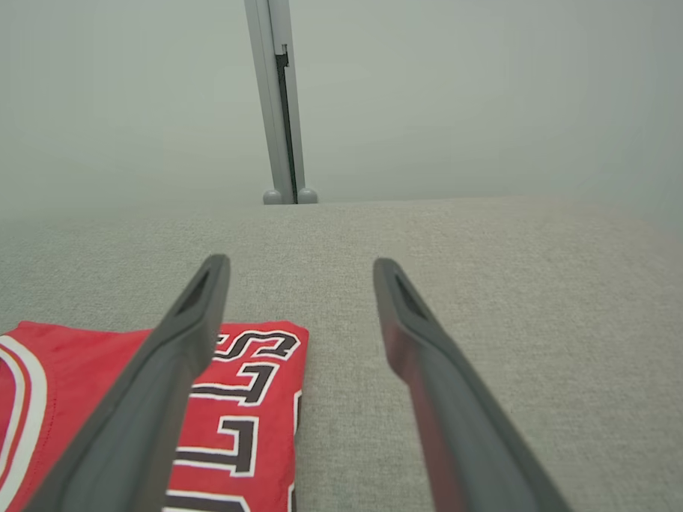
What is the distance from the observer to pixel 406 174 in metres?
0.70

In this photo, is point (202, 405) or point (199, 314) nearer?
point (199, 314)

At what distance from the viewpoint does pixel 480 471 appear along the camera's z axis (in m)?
0.06

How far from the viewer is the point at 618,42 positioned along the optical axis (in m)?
0.56

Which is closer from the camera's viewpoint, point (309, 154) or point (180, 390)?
point (180, 390)

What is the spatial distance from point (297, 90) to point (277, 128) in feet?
0.25

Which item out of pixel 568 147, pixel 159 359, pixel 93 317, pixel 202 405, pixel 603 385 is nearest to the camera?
pixel 159 359

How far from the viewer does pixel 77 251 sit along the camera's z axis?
0.36 meters

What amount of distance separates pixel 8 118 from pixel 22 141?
0.155ft

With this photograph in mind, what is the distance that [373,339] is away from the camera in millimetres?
256

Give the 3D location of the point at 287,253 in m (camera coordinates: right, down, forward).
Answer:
(-0.051, -0.003, 0.342)

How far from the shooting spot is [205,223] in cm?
40.2

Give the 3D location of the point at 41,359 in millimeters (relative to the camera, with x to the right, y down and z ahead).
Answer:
(-189, 66, 211)

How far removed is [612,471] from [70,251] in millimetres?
470

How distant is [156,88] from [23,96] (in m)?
0.28

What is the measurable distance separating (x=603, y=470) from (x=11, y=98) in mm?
967

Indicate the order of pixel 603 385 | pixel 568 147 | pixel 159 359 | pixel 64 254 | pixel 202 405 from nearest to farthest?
pixel 159 359, pixel 202 405, pixel 603 385, pixel 64 254, pixel 568 147

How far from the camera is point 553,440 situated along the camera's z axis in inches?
8.03

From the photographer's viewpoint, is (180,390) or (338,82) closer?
(180,390)

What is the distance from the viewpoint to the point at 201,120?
2.104 ft

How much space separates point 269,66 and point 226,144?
16.2 cm

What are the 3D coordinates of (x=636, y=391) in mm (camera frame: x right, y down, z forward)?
(173, 79, 227)

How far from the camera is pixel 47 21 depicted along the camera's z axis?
544 mm
